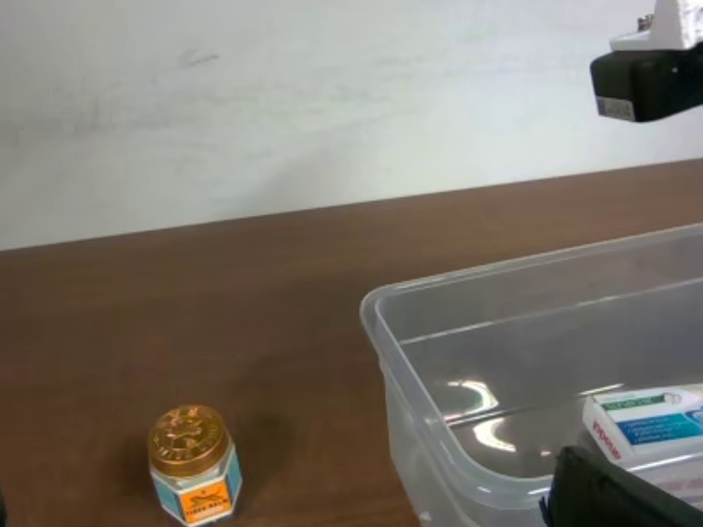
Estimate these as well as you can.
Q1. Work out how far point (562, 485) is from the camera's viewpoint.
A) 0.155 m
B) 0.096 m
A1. B

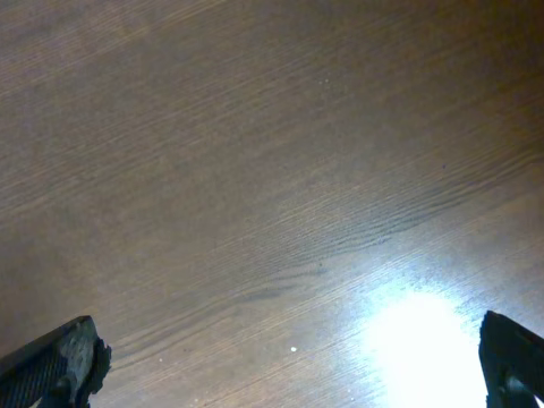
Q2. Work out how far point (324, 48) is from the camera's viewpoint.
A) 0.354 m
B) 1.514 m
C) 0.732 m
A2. A

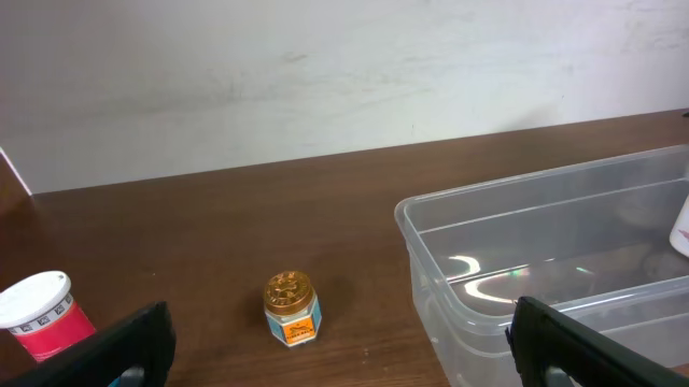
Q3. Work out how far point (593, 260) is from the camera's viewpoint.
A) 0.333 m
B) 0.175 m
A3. A

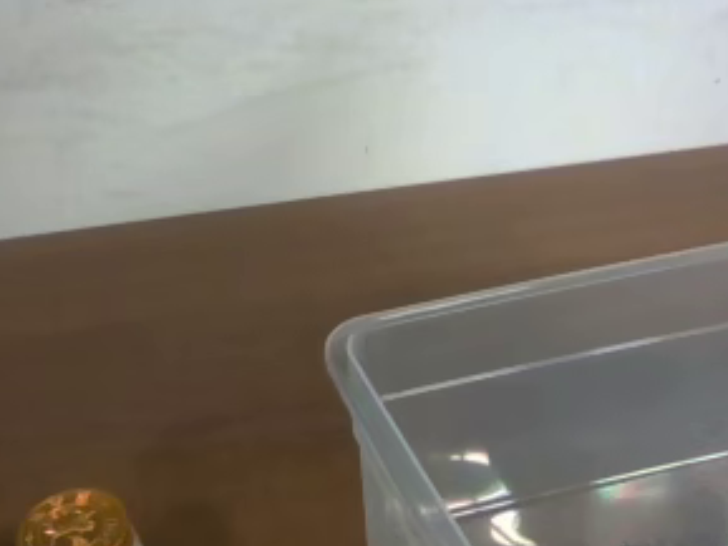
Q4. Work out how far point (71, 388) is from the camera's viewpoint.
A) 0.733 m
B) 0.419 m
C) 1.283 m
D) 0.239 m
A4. B

